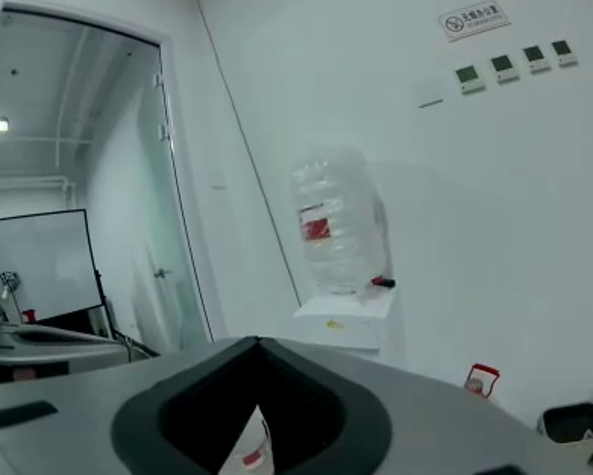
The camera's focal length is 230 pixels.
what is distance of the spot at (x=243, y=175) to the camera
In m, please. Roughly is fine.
1.10
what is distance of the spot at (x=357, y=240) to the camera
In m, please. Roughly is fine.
0.68
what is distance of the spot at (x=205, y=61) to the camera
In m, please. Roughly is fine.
1.09
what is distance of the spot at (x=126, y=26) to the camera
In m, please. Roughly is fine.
0.73
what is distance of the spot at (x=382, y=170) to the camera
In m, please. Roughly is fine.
0.79
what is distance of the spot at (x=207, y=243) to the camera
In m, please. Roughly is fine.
1.06
